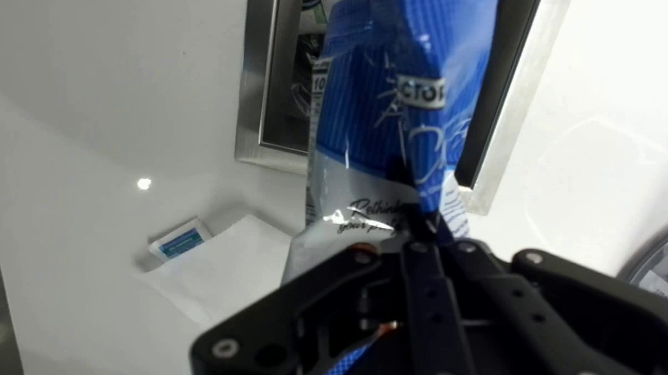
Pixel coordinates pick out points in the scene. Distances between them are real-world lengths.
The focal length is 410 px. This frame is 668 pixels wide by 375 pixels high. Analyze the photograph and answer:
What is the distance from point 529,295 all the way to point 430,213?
52 millimetres

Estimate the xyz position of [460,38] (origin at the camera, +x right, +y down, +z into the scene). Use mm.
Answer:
(38, -45, 123)

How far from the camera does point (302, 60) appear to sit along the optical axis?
26.5cm

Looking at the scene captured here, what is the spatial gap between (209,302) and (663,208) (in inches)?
13.72

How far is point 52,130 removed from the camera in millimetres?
303

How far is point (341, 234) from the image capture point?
152 millimetres

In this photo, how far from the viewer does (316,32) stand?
0.843ft

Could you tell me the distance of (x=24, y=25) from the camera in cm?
27.3

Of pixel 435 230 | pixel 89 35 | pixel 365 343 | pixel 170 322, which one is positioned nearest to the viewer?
pixel 365 343

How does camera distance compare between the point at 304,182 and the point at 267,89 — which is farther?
the point at 304,182

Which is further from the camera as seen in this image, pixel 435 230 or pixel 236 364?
pixel 435 230

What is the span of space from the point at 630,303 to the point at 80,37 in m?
0.32

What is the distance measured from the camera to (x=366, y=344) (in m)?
0.12

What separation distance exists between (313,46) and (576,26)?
0.16 meters

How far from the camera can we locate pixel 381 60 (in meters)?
0.14

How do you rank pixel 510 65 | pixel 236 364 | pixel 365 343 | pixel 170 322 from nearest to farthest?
pixel 236 364
pixel 365 343
pixel 510 65
pixel 170 322

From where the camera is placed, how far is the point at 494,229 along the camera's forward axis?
295 millimetres

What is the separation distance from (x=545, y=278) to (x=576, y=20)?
19.3 cm

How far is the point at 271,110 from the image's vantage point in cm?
28.0

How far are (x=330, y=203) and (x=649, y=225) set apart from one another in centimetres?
25.5

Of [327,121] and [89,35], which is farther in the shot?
[89,35]

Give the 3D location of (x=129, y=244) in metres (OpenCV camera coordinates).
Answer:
(-0.167, 0.046, 0.336)

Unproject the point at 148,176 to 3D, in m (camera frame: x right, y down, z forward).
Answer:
(-0.139, -0.008, 0.309)
